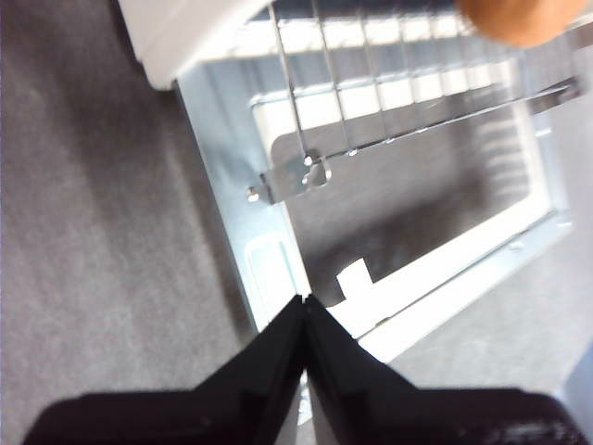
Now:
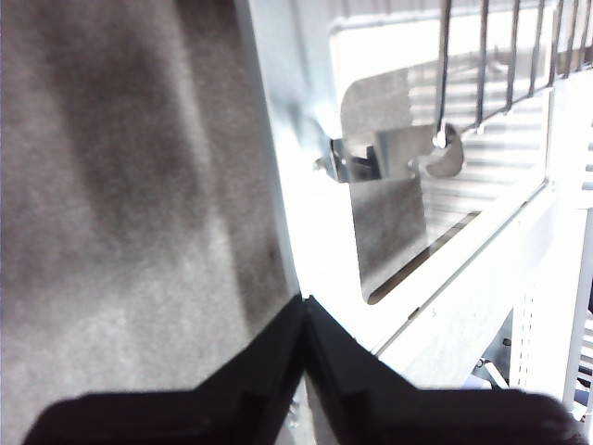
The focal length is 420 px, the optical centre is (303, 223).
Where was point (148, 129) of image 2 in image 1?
[145, 183]
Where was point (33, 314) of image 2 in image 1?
[67, 304]
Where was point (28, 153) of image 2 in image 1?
[66, 200]
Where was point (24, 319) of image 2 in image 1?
[61, 306]
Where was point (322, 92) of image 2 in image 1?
[248, 143]
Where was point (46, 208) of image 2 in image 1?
[77, 233]
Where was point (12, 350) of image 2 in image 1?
[52, 327]
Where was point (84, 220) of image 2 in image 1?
[102, 242]
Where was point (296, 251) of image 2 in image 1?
[235, 252]
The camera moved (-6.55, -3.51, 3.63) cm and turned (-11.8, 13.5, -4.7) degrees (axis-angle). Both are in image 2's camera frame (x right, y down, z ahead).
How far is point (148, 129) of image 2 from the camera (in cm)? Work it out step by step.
Match in image 1: (145, 183)
Lens distortion: small
Without the rotation = (145, 183) rotated by (11.8, -13.5, 4.7) degrees = (15, 60)
Shift in x = 15 − 148 = -133 px
Pixels from centre = 15 − 303 = -288 px
Depth = (focal length × move right − pixels from centre × move ahead) / shift = (420 × (-6.55) − (-288) × 3.63) / (-133) = (-2751 − (-1045.44)) / (-133) = -1705.56 / (-133) = 12.8 cm
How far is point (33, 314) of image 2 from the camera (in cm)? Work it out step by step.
Match in image 1: (67, 304)
Lens distortion: small
Without the rotation = (67, 304) rotated by (11.8, -13.5, 4.7) degrees = (-85, 196)
Shift in x = -85 − 33 = -118 px
Pixels from centre = -85 − 303 = -388 px
Depth = (focal length × move right − pixels from centre × move ahead) / shift = (420 × (-6.55) − (-388) × 3.63) / (-118) = (-2751 − (-1408.44)) / (-118) = -1342.56 / (-118) = 11.4 cm
